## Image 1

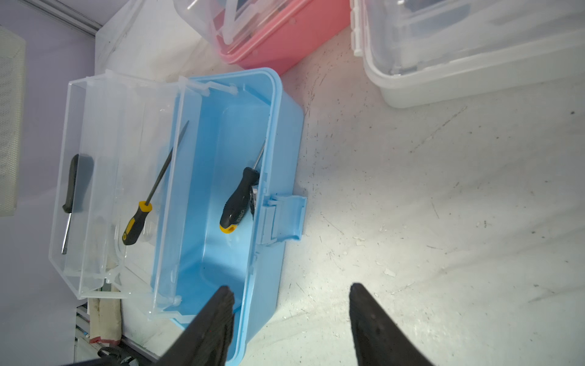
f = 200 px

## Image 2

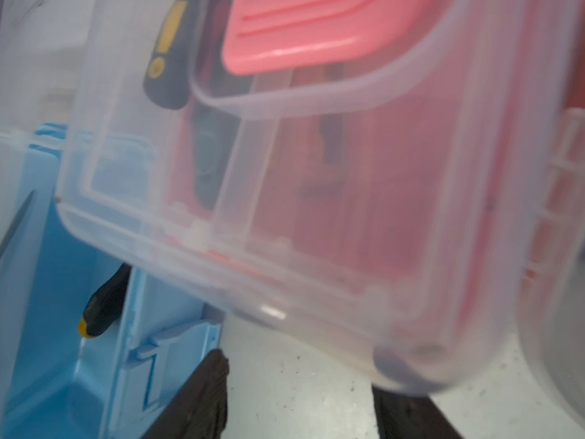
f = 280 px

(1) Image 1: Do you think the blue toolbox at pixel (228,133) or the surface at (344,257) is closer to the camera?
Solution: The surface at (344,257).
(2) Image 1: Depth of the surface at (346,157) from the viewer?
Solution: 8.9 inches.
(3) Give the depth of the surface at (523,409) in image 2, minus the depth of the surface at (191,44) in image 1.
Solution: -8.8 inches.
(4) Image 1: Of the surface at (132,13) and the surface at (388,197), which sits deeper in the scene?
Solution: The surface at (132,13).
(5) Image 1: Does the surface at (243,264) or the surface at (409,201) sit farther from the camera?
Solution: The surface at (243,264).
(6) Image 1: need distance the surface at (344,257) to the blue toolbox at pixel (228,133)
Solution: 8.9 inches.
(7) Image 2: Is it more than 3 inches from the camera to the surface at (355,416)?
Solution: Yep.
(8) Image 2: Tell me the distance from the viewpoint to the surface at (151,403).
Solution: 7.4 inches.
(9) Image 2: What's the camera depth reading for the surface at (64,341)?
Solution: 10.7 inches.
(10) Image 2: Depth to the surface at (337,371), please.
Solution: 7.2 inches.
